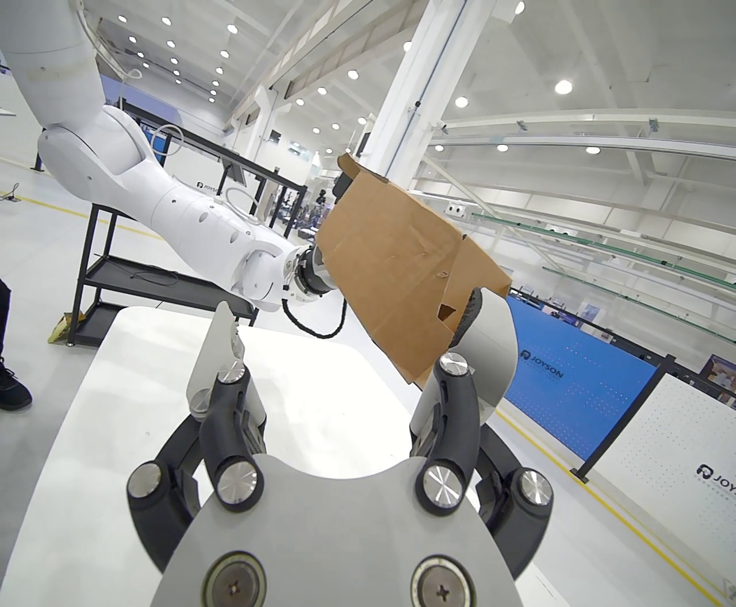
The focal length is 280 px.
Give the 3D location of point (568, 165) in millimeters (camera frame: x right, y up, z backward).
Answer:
(3952, 2434, -4710)

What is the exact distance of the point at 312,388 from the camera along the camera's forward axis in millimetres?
559

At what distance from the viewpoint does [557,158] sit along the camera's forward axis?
4.739 m

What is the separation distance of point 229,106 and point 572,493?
8.057 m

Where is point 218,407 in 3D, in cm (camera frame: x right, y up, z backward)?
(-3.7, -3.1, -8.0)

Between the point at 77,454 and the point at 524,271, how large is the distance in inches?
239.46

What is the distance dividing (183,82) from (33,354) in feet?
22.468

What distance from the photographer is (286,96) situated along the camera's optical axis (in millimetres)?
5802

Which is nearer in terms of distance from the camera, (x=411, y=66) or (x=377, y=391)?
(x=377, y=391)

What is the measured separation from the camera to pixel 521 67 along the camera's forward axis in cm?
371.6

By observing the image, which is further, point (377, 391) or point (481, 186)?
point (481, 186)

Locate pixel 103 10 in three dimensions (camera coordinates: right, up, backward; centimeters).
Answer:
(-421.2, 501.9, -422.8)

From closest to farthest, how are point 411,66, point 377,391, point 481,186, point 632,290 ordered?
1. point 377,391
2. point 411,66
3. point 632,290
4. point 481,186

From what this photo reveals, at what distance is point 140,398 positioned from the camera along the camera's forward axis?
37.8 centimetres

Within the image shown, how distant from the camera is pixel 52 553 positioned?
0.654 feet

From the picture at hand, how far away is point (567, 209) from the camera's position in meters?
4.835

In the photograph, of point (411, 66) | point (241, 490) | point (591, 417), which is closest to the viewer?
point (241, 490)

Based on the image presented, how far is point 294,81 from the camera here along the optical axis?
5.820 metres

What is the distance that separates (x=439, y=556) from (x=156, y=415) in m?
0.428

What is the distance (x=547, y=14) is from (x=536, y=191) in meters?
2.776

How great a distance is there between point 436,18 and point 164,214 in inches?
172.09

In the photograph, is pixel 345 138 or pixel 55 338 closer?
pixel 55 338

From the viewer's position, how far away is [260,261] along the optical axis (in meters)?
0.405
